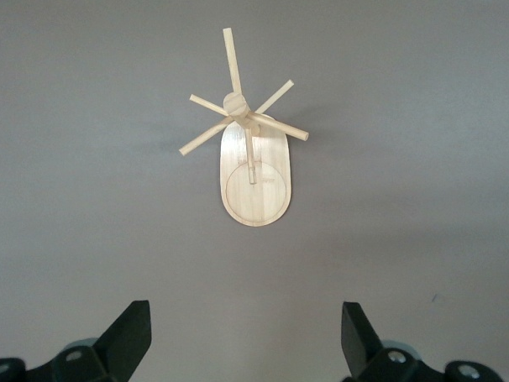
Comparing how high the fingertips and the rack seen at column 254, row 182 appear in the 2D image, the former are lower.
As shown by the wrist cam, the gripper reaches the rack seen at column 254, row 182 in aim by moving up.
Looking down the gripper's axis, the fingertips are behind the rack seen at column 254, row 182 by 12 inches.
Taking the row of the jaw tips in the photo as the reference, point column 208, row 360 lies below it.
